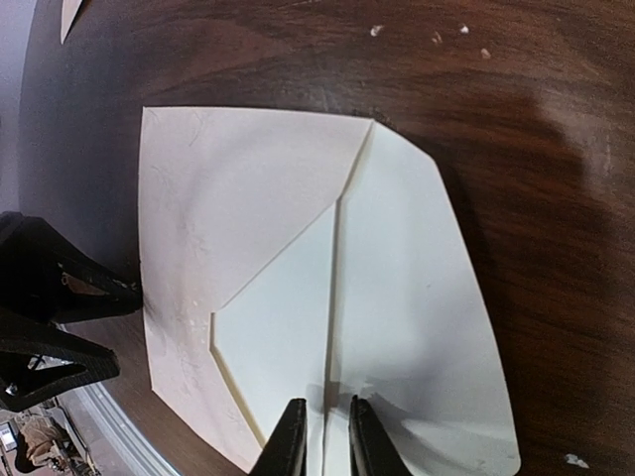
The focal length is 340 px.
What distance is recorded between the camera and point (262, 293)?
105 millimetres

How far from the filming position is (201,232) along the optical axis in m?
0.12

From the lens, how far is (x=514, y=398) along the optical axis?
2.64 inches

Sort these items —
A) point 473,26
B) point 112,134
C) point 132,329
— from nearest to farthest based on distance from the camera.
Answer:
point 473,26
point 112,134
point 132,329

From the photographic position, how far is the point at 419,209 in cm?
7.4

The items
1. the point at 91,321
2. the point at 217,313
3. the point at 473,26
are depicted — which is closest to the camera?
the point at 473,26

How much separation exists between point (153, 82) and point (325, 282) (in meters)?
0.12

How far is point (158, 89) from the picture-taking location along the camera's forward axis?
4.85 inches

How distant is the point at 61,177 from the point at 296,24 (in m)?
0.26

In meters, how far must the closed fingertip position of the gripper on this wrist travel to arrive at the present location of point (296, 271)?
0.05

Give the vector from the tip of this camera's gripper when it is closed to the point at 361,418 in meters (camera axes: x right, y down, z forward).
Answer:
(0.008, -0.007, -0.014)

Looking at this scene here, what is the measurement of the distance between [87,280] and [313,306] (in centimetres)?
12.5

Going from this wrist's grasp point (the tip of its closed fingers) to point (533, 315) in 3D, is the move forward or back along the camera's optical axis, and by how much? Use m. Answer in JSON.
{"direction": "back", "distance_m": 0.029}

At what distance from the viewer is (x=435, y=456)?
7.9 centimetres

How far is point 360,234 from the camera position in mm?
83

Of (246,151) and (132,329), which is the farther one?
(132,329)

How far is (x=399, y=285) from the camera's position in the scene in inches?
3.11

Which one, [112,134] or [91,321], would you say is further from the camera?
[91,321]

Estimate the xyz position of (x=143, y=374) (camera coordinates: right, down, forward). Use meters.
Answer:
(-0.114, 0.088, 0.181)

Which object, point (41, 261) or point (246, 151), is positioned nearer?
point (246, 151)

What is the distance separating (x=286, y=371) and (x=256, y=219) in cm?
5.1

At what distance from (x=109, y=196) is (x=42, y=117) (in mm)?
238

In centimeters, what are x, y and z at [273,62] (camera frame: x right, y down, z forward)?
(-1.4, -5.1, 8.9)

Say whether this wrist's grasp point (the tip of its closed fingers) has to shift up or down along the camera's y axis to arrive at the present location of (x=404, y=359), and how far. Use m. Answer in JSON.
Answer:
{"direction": "up", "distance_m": 0.023}

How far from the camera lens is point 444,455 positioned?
0.256 feet

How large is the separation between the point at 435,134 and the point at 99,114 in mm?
191

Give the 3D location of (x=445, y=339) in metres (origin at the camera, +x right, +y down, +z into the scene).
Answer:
(0.030, 0.025, 0.074)
